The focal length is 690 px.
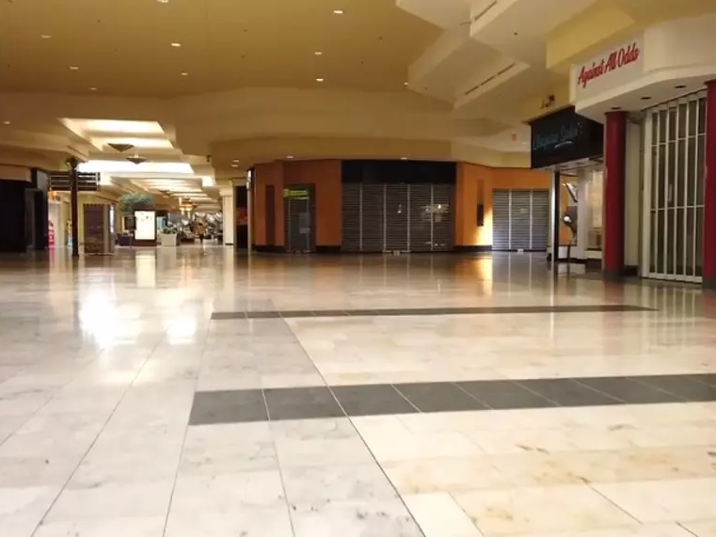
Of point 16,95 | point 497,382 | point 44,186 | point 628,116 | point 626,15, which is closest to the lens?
point 497,382

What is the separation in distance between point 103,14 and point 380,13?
19.4 ft

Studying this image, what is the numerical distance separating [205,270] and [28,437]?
1490 cm

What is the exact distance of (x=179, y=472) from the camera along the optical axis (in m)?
2.82

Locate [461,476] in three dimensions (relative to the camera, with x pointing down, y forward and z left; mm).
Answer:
(839, 2799, -417)

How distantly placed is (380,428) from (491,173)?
3098cm

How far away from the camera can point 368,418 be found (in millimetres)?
3672

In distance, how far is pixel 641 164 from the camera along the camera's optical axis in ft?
48.0

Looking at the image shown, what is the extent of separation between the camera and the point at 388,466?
2.91 metres

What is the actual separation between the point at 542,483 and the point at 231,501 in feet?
3.90

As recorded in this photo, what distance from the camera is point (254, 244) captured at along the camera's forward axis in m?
35.7

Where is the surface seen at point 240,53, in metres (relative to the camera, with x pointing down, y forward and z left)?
(-5.61, 18.11, 3.06)

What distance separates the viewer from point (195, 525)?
231 cm

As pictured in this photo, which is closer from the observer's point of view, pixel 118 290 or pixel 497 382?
pixel 497 382

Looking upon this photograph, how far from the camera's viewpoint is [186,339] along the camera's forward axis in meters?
6.29

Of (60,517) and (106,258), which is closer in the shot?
(60,517)

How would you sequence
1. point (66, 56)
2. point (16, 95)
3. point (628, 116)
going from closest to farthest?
point (628, 116) < point (66, 56) < point (16, 95)

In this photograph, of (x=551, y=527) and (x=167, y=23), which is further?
(x=167, y=23)

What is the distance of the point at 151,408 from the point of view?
152 inches

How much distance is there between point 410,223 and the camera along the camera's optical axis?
3199cm

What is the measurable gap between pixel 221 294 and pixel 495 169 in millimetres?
24869

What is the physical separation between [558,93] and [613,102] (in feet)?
14.3

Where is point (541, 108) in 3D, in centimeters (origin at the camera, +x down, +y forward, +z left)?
(-424, 1838, -486)
